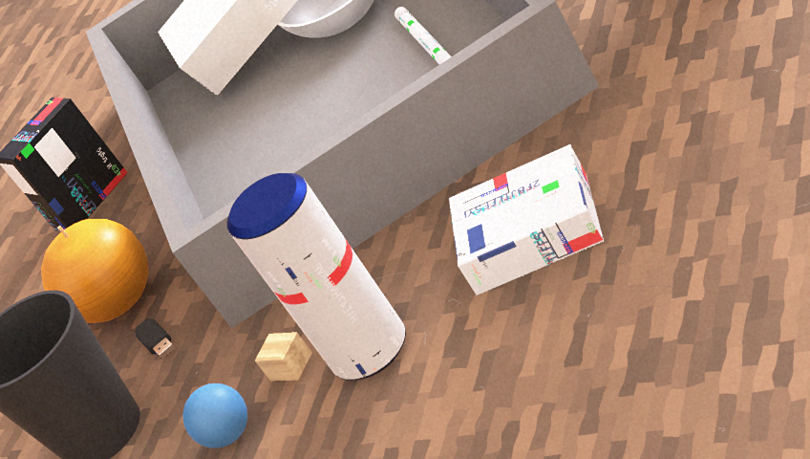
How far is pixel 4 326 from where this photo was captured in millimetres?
1037

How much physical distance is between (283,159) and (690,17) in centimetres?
32.4

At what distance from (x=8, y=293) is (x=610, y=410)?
0.59 m

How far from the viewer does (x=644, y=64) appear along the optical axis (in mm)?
1068

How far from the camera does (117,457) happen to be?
102.8 centimetres

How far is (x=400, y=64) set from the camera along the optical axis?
121.6 cm

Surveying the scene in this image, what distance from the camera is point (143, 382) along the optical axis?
1076 millimetres

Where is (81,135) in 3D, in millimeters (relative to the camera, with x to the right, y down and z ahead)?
(-260, -76, 1268)

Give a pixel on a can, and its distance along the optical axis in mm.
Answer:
(316, 275), 913 mm

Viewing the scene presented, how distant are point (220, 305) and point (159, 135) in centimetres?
24.4

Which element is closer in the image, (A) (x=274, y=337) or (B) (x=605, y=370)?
(B) (x=605, y=370)

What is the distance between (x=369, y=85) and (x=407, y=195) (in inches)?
6.88

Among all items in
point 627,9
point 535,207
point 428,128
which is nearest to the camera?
point 535,207

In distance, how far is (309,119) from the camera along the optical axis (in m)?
1.22

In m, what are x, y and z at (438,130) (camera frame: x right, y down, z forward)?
(0.023, -0.066, 1.051)

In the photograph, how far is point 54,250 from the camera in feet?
3.68

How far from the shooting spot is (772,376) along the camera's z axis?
0.81 meters

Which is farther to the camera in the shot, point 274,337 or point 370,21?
point 370,21

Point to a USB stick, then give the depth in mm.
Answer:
(154, 338), 1095 mm
